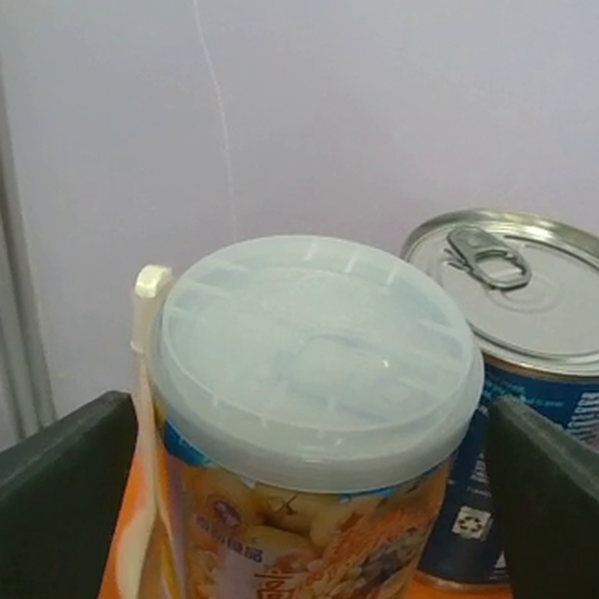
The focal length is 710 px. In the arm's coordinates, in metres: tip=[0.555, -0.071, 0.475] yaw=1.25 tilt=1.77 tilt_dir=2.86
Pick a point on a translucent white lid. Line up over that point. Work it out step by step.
Translucent white lid: pixel (316, 367)
Where the gripper would land: (300, 413)
Gap right in the image ≈ 0.000 m
Gap up in the image ≈ -0.009 m (as if seen from straight overhead; perspective puts the point's pixel above the landing spot)
Image right, in the arm's axes = (cos(yaw), sin(yaw)) = (cos(1.25), sin(1.25)) = (0.315, 0.949)
Image up, in the arm's axes = (-sin(yaw), cos(yaw)) = (-0.949, 0.315)
Move = gap right × image right + gap up × image up = 0.000 × (0.315, 0.949) + (-0.009) × (-0.949, 0.315) = (0.009, -0.003) m
New position = tip + move = (0.555, -0.071) + (0.009, -0.003) = (0.564, -0.074) m
Distance to move = √(0.009² + (-0.003)²) = 0.009 m
Already lined up (within 0.02 m)? 0.009 < 0.02, so yes
